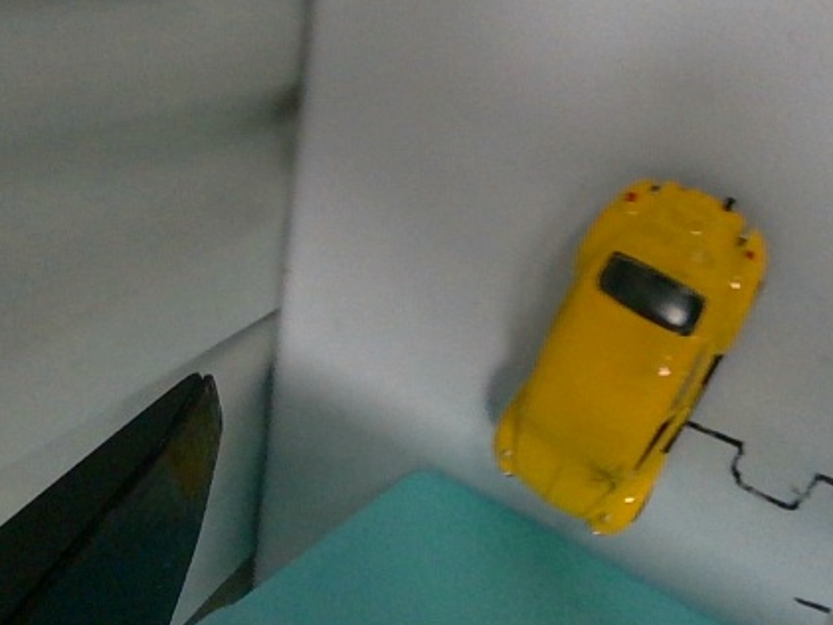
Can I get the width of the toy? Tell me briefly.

Roughly 42 mm.

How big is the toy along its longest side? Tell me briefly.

About 99 mm.

